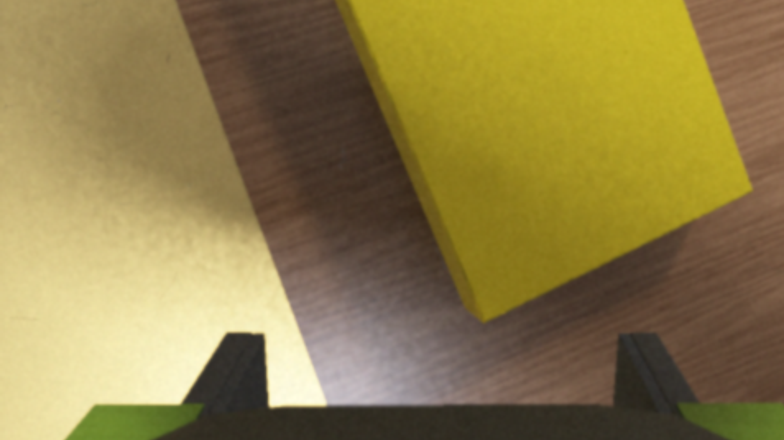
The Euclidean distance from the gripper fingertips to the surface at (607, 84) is 5 in.
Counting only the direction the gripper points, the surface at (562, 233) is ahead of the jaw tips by 3 in.
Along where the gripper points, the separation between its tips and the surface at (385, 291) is 4 in.
